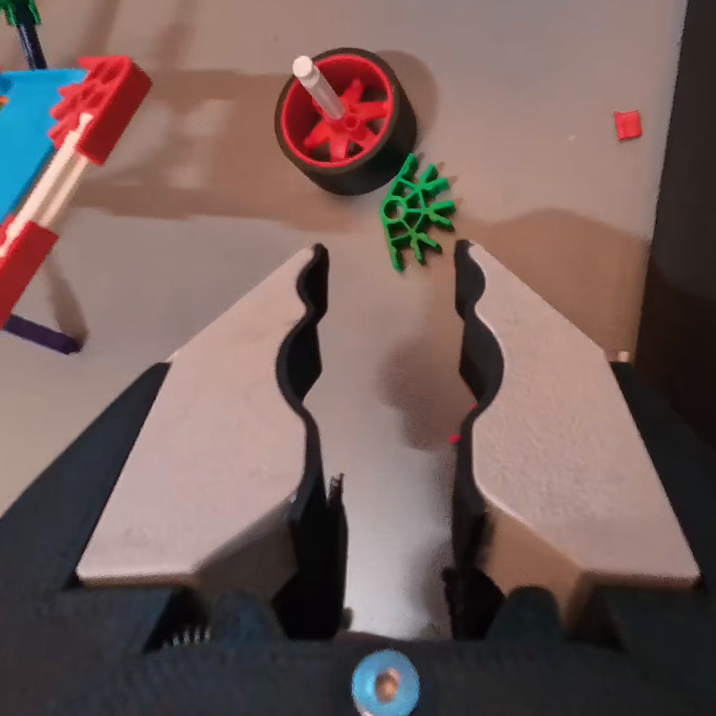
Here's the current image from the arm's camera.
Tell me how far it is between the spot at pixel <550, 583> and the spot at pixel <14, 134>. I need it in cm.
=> 15.1 centimetres.
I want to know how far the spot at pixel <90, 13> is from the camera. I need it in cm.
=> 23.0 centimetres.
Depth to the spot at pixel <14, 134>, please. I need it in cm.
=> 13.6 centimetres.
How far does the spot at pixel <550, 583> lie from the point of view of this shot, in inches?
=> 2.6 inches.
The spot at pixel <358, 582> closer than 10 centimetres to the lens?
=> No.
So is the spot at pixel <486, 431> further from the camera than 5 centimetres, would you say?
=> Yes.
